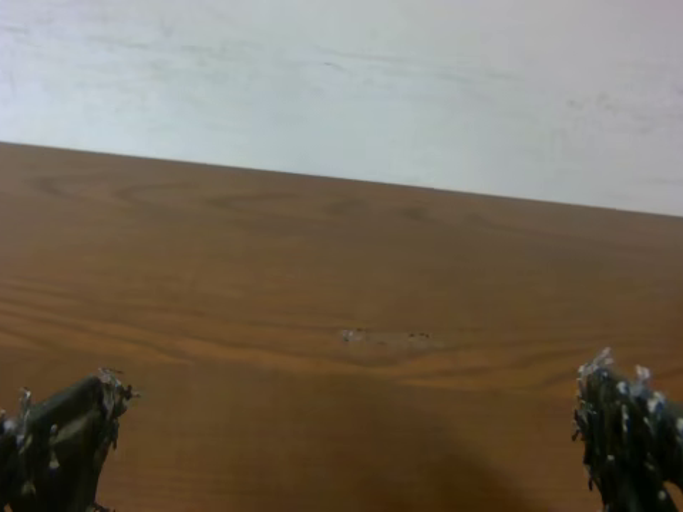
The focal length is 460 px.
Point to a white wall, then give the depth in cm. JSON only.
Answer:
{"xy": [343, 86], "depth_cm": 55.8}

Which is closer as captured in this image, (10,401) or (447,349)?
(10,401)

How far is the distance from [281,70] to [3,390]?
16.82 inches

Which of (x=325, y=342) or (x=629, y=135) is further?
(x=629, y=135)

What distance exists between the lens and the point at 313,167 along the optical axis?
2.000ft

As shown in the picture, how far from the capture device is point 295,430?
28.4 cm

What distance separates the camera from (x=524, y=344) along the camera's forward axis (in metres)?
0.38

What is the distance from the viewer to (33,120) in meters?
0.58

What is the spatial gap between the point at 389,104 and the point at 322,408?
1.307 feet

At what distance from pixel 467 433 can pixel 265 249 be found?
0.821ft

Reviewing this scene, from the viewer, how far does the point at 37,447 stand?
0.07m

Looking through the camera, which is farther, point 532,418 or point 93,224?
point 93,224

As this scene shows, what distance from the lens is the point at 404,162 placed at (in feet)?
1.99

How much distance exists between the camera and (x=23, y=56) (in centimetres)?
54.4

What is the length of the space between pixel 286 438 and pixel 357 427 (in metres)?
0.04

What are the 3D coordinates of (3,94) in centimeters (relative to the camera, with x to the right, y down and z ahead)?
(-42.1, -20.2, 56.7)

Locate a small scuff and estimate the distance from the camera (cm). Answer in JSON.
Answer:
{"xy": [377, 337], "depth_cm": 36.4}

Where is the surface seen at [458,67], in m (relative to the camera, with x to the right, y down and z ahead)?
(0.139, -0.224, 0.545)

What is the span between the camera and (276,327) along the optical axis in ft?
1.18
